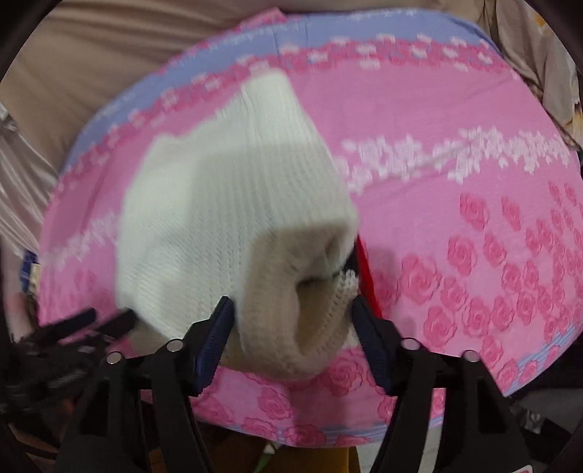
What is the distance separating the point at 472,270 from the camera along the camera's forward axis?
0.15m

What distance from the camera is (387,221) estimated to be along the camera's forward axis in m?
0.18

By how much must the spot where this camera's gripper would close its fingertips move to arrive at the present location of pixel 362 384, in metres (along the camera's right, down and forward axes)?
(0.052, 0.071, 0.011)

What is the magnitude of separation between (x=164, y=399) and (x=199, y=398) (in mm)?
158

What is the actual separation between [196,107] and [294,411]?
422mm

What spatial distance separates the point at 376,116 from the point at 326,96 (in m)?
0.07

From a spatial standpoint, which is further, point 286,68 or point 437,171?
point 286,68

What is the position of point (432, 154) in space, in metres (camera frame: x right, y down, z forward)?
(0.143, -0.091, 0.185)

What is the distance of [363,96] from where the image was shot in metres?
0.23

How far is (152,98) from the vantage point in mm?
371

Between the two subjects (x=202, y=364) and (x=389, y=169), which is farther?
(x=389, y=169)

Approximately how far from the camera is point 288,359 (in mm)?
99

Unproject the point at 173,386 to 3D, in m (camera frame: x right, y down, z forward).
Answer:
(-0.036, 0.044, 0.051)

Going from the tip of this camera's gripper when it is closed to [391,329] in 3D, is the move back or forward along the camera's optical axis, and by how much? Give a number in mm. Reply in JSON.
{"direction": "back", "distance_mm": 49}

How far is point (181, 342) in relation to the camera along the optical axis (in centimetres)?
7.1

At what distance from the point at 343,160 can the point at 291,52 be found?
0.28m

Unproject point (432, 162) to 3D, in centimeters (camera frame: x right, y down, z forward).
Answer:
(14.0, -8.0, 18.3)

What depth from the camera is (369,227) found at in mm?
179

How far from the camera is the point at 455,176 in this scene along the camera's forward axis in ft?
0.57

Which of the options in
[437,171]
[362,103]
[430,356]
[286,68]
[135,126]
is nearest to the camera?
[430,356]

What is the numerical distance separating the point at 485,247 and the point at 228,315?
0.21 m

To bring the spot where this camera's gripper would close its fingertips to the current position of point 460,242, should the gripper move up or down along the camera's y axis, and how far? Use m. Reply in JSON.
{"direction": "up", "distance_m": 0.037}

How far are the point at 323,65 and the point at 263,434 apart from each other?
1.499ft

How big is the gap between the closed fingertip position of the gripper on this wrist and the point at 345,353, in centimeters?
6.4

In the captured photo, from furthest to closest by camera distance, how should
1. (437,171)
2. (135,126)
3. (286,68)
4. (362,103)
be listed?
(135,126) → (286,68) → (362,103) → (437,171)

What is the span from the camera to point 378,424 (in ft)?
0.41

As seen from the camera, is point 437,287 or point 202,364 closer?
point 202,364
